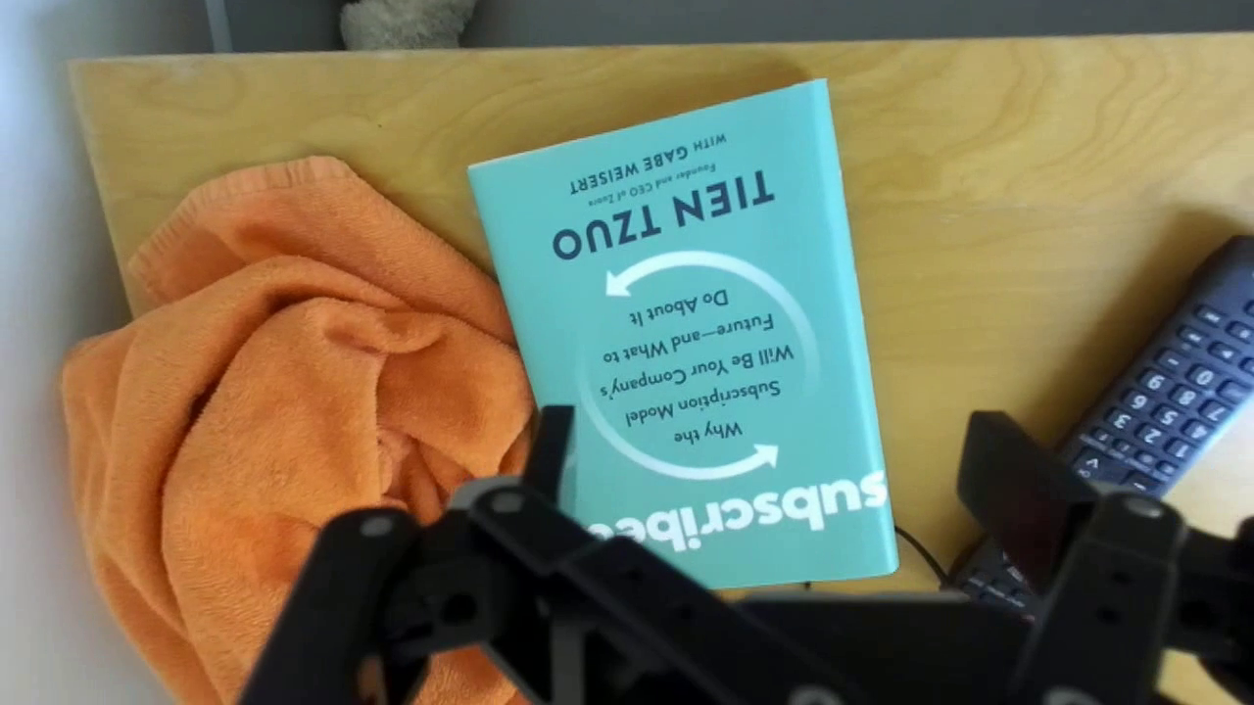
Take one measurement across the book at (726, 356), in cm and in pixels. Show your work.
Real size ≈ 15.9 cm
Endpoints: (539, 403), (862, 323)
Size in pixels = sqrt((862 - 539)^2 + (403 - 323)^2) = 333 px
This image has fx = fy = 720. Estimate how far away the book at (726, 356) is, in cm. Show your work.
Depth = focal length * real size / size in pixels = 720 * 15.9 / 333 = 34.4 cm
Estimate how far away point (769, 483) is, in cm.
35.3
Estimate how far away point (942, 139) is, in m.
0.31
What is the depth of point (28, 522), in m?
0.43
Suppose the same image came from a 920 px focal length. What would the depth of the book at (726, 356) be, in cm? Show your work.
Depth = focal length * real size / size in pixels = 920 * 15.9 / 333 = 43.9 cm
